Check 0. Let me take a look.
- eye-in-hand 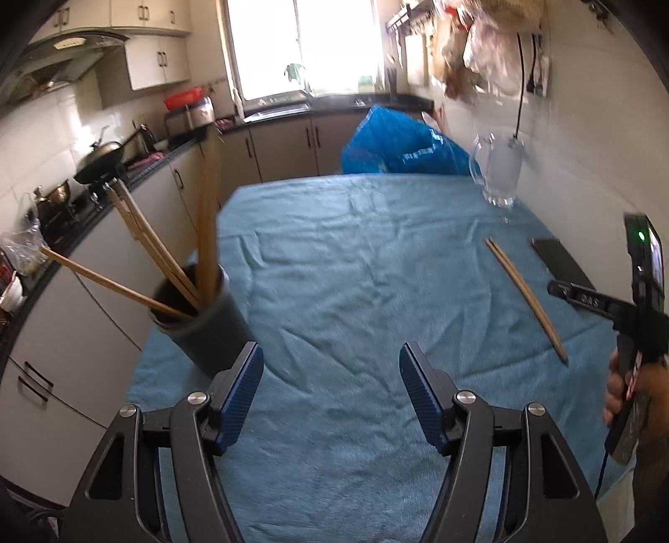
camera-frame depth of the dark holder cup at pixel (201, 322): 182 mm
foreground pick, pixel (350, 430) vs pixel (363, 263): pixel (350, 430)
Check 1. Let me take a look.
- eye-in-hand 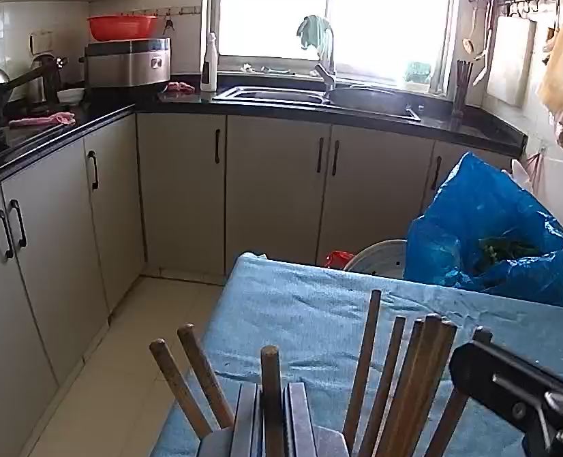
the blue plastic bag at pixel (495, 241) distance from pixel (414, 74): 1274 mm
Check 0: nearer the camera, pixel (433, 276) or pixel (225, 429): pixel (225, 429)
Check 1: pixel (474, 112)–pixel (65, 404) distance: 2010 mm
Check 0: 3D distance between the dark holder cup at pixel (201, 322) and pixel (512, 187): 605 mm
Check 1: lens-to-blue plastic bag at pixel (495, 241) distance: 840 mm
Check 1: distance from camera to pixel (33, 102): 1442 mm
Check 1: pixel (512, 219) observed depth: 810 mm
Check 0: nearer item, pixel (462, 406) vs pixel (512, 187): pixel (462, 406)
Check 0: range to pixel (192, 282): 228 mm
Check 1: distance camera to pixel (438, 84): 1833 mm
